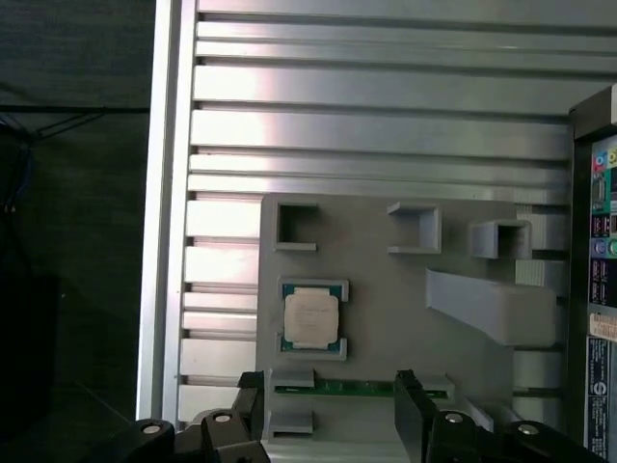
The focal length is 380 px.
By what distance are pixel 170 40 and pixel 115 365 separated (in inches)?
44.02

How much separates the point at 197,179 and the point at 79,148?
43.07 inches

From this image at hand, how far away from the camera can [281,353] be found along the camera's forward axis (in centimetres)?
31.1

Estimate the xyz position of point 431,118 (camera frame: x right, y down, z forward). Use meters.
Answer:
(0.110, -0.103, 0.336)

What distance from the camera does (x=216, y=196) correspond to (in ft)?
1.108

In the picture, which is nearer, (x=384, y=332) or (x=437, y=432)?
(x=437, y=432)

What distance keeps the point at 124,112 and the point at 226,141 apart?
1022mm

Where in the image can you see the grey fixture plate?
[386,290]

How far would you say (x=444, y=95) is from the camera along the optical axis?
13.20 inches

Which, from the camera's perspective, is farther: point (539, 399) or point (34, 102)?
point (34, 102)

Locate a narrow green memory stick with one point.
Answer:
(352, 389)

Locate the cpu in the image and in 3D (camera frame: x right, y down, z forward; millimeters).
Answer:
(310, 319), at (3, 68, 308)

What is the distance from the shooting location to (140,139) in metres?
1.201

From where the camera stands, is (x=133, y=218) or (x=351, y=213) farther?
(x=133, y=218)

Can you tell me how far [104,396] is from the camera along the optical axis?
1170 millimetres

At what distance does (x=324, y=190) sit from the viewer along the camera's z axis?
334mm

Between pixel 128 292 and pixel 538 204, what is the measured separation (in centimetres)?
115.5

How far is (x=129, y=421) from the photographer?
116.8cm

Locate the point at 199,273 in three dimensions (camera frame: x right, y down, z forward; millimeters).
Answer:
(-93, 33, 333)

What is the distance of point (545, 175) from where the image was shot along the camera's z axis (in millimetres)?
333
